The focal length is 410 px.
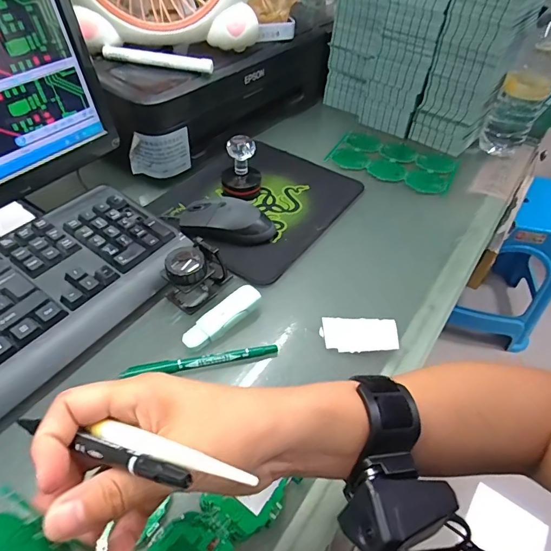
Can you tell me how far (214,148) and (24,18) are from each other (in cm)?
27.0

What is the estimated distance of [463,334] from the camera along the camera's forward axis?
1.248m

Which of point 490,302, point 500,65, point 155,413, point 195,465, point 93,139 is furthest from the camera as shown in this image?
point 490,302

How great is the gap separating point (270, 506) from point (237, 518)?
24mm

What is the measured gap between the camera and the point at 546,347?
4.949 ft

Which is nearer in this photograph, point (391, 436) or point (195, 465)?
point (195, 465)

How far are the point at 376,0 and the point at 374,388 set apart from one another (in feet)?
2.050

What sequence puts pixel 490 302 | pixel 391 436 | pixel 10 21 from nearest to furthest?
pixel 391 436 → pixel 10 21 → pixel 490 302

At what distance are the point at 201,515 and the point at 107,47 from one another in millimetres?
551

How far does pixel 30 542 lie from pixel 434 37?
0.694 meters

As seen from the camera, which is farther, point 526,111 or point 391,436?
point 526,111

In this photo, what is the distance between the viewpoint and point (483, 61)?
0.559m

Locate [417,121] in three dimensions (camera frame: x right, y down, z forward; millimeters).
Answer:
(233, -252, 667)

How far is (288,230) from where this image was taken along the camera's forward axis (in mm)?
511

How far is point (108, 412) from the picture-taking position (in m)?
0.208

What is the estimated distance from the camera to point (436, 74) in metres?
0.608

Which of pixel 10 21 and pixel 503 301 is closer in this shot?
pixel 10 21

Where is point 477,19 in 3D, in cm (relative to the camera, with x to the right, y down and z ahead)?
(26.7, -34.0, 54.0)

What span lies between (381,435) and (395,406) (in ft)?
0.062

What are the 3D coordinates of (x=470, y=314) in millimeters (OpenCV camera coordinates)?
(577, 116, 1203)

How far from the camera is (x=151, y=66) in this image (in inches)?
21.00

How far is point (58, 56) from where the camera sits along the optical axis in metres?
0.418

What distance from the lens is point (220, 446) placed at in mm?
197
